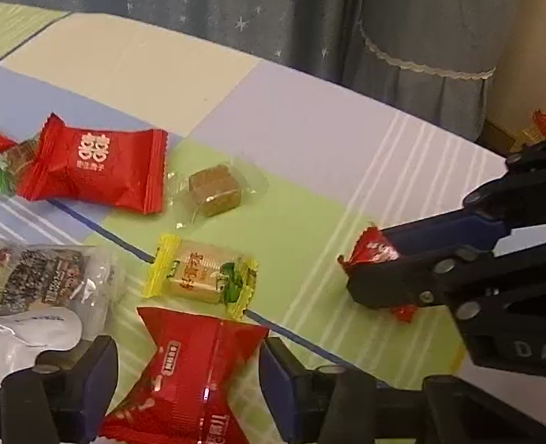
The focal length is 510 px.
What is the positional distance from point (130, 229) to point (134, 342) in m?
0.060

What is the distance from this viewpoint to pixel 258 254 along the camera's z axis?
0.227m

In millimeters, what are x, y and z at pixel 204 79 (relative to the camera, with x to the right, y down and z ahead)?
(-42, -92, 316)

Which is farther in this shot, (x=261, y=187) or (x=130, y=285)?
(x=261, y=187)

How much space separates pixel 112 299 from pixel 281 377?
0.346 ft

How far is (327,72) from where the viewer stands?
4.535 feet

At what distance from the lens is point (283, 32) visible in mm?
1108

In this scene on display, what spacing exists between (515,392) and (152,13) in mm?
1033

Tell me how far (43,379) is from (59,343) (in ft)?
0.260

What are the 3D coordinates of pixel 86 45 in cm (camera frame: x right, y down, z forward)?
(-13.4, -13.2, 34.1)

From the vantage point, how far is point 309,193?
0.254m

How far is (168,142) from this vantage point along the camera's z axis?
273 mm

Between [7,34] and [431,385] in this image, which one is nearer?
[431,385]

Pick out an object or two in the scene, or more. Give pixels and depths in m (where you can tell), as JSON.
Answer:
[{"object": "yellow candy", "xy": [202, 277], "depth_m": 0.202}, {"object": "large red packet", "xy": [97, 168], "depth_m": 0.224}, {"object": "clear-wrapped brown cube", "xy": [212, 192]}, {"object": "grey packet", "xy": [19, 277], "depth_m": 0.181}, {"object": "red pillow packet", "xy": [185, 379], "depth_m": 0.150}, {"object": "checked tablecloth", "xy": [270, 100], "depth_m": 0.304}]

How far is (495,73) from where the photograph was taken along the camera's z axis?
4.092 ft

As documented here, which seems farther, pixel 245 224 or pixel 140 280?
pixel 245 224

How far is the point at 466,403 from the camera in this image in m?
0.087

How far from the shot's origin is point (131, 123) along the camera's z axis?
281mm
